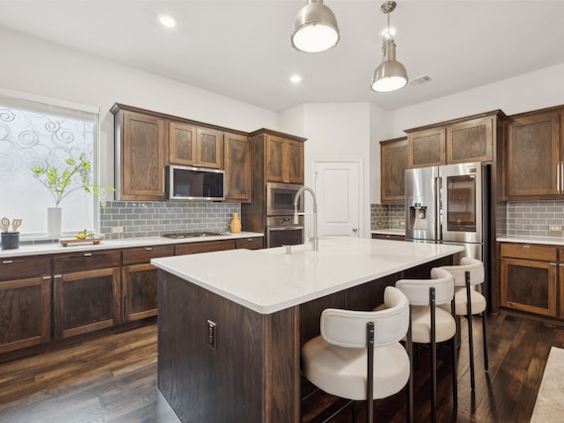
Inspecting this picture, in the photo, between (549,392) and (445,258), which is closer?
(549,392)

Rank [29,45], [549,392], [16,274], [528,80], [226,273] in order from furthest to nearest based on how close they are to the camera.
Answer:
[528,80] > [29,45] > [16,274] > [549,392] > [226,273]

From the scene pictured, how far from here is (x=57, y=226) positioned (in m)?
3.13

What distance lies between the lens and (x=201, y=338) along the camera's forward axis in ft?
5.04

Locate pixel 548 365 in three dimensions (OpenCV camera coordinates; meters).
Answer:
(2.13, 1.22, 2.23)

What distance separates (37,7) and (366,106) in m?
4.12

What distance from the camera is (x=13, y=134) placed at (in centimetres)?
305

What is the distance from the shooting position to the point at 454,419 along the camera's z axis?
1.69 meters

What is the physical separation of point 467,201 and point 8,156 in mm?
5066

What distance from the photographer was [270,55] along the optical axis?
11.2 ft

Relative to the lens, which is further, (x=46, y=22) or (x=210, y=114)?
(x=210, y=114)

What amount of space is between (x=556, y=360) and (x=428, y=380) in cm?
121

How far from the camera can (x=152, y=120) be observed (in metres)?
3.56

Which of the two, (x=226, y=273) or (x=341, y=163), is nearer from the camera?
(x=226, y=273)

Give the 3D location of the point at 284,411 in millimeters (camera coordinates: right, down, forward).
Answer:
(15, 835, 1217)

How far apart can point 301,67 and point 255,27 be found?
937 millimetres

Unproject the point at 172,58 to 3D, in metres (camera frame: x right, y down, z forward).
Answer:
(-1.28, -1.80, 3.50)

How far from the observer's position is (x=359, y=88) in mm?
4250

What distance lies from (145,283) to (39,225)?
1243mm

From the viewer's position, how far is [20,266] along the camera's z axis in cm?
258

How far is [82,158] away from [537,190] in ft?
17.4

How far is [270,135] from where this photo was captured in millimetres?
4320

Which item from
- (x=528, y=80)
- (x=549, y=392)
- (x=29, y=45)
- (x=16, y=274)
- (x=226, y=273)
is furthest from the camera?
(x=528, y=80)
